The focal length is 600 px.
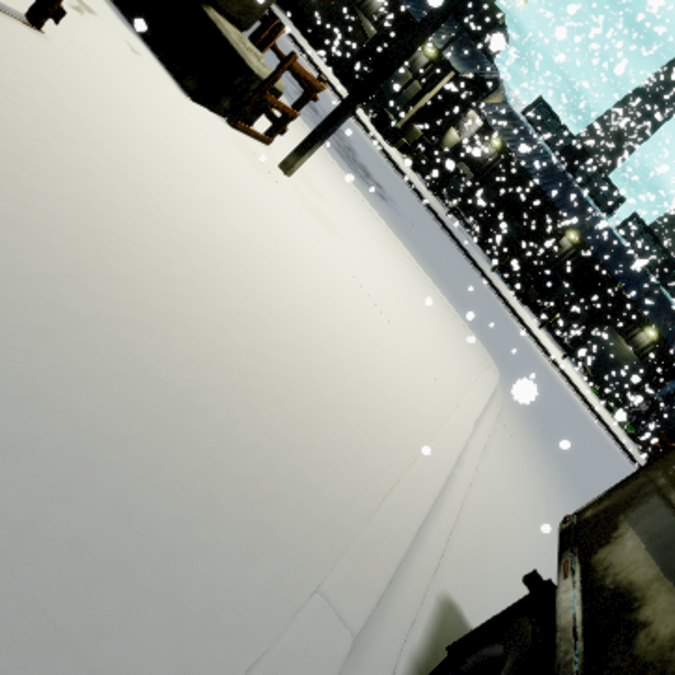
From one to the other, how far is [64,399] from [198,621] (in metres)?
1.14

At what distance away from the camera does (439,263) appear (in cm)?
1860

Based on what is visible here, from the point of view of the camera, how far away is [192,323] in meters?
4.10

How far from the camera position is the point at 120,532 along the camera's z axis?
2507 mm

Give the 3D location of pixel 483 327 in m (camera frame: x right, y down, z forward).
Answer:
(4.32, -0.29, 17.05)

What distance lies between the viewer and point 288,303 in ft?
18.5

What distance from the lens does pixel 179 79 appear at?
27.8 feet

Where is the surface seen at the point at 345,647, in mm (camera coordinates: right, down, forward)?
(50, 1569, 2943)

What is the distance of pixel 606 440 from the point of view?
931 inches

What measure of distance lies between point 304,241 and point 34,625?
231 inches

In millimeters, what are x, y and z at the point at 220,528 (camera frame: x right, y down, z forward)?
(-549, 932, 2943)

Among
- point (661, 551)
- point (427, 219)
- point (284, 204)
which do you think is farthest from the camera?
point (427, 219)

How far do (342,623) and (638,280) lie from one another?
4356cm

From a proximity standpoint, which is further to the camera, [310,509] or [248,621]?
[310,509]

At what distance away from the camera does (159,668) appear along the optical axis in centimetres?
220

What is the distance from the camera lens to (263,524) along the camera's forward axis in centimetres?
319

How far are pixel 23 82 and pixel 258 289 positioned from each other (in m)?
2.14

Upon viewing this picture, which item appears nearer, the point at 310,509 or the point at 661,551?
the point at 661,551

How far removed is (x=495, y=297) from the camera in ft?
86.5

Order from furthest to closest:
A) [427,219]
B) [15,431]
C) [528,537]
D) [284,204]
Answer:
1. [427,219]
2. [284,204]
3. [528,537]
4. [15,431]

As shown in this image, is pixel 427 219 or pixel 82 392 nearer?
pixel 82 392

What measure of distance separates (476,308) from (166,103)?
13.3 metres

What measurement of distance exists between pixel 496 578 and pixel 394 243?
829 cm
